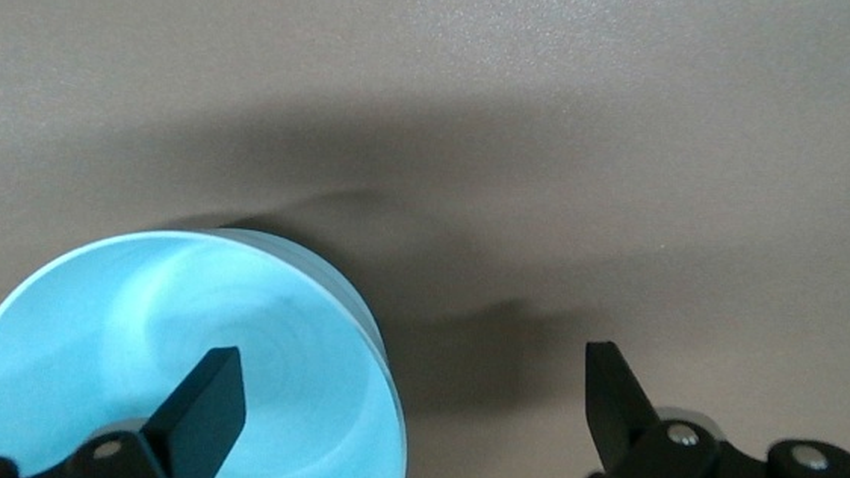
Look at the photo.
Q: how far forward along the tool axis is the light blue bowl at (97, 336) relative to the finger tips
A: 0.9 in
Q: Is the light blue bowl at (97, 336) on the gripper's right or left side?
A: left
